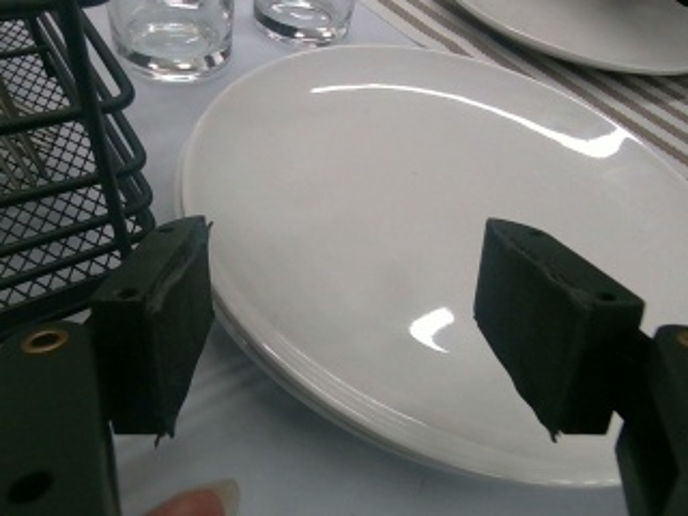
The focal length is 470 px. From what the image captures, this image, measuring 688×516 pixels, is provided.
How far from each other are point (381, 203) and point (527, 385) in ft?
0.36

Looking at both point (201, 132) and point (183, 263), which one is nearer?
point (183, 263)

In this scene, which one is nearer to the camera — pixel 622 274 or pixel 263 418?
pixel 263 418

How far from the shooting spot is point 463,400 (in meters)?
0.14

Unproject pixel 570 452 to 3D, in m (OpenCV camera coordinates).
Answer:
(0.057, 0.049, 0.120)

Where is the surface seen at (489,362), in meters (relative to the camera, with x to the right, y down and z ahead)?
(0.045, 0.033, 0.148)

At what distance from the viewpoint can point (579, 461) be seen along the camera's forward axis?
0.347ft

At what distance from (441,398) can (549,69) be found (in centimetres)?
25.2

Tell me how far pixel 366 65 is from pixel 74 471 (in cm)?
21.2

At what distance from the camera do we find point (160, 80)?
0.693ft

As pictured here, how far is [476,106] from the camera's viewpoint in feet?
0.76

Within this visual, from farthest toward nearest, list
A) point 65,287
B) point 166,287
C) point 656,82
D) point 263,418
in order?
point 656,82 → point 263,418 → point 65,287 → point 166,287

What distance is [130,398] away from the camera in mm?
70

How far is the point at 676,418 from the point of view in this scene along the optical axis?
0.06m

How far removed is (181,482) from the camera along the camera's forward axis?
0.365 ft

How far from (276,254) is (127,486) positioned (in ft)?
0.26

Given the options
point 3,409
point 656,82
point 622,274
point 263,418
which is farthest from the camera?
point 656,82

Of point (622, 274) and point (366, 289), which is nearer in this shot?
point (366, 289)

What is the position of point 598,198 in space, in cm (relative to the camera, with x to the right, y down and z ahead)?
(11.0, -2.6, 20.9)

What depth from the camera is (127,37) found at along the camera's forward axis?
20.0cm

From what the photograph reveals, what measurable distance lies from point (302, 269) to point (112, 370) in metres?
0.09

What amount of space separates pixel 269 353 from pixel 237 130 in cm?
10.1

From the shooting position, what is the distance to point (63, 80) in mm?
153
